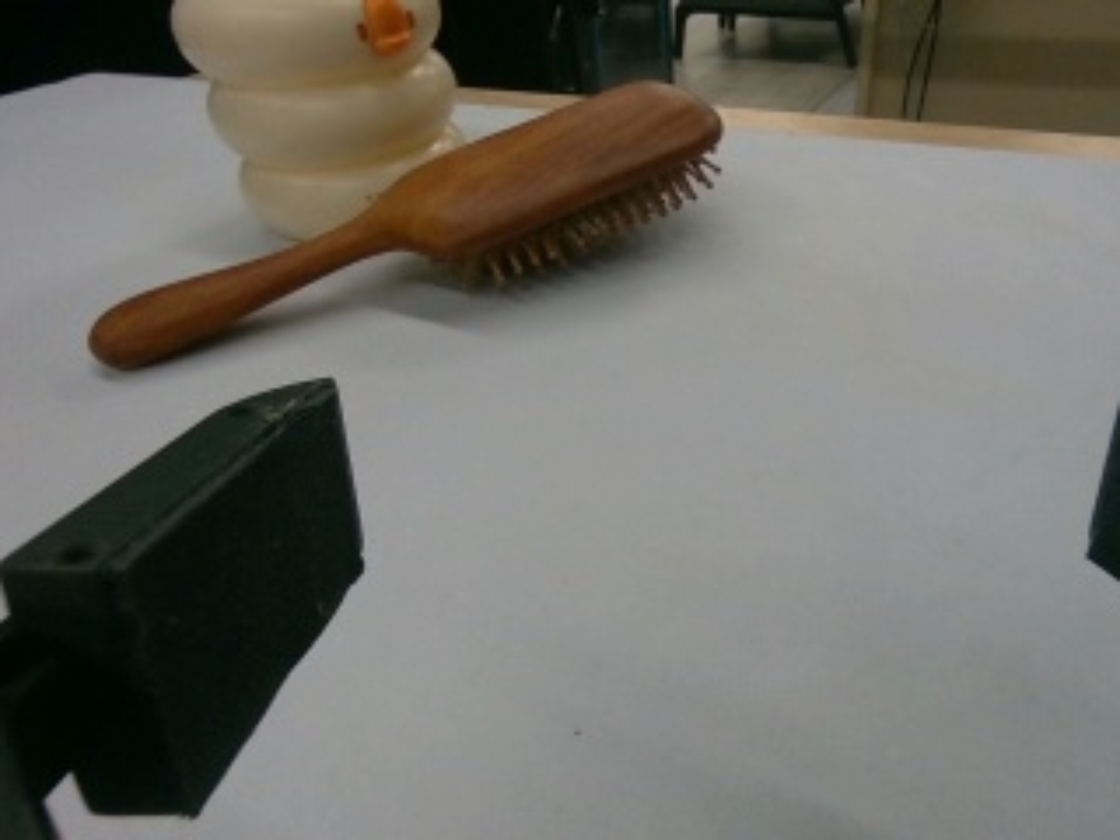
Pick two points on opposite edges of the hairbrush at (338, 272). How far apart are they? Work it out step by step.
True size ≈ 23.0 cm
Opposite edges: (107, 363), (717, 126)
Size in pixels = √((717 − 107)² + (363 − 126)²) = 654 px
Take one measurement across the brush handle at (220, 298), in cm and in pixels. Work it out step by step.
True size ≈ 10.4 cm
Opposite edges: (91, 350), (384, 233)
Size in pixels = √((384 − 91)² + (350 − 233)²) = 315 px
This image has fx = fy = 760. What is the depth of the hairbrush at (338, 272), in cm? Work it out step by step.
Depth = focal length × true size ÷ size in pixels = 760 × 23.0 ÷ 654 = 26.7 cm
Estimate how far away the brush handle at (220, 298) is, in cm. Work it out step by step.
Depth = focal length × true size ÷ size in pixels = 760 × 10.4 ÷ 315 = 25.1 cm
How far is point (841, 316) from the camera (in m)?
0.264
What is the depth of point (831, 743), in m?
0.143
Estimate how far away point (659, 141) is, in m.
0.281
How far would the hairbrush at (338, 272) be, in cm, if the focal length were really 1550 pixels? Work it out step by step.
Depth = focal length × true size ÷ size in pixels = 1550 × 23.0 ÷ 654 = 54.5 cm
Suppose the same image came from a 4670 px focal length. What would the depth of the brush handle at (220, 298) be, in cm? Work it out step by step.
Depth = focal length × true size ÷ size in pixels = 4670 × 10.4 ÷ 315 = 154.2 cm
